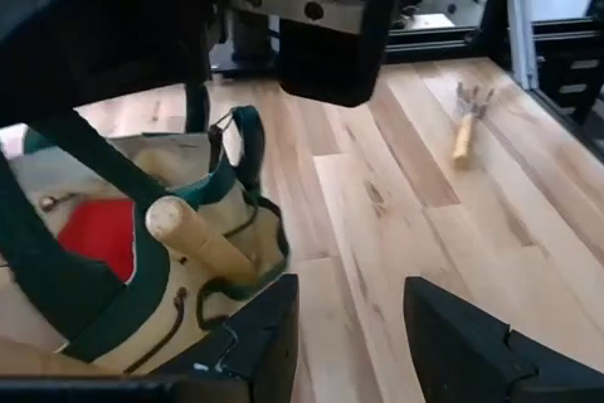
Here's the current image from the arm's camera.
Input: Aligning with the wooden handle located at (466, 127). Lateral correction? Vertical correction (millimetres)?
Output: right 159 and up 5
Input: Project the fingertip-to-wooden handle located at (466, 127) vector onto the approach axis: how long is it (millimetres)? Number only.
Output: 396
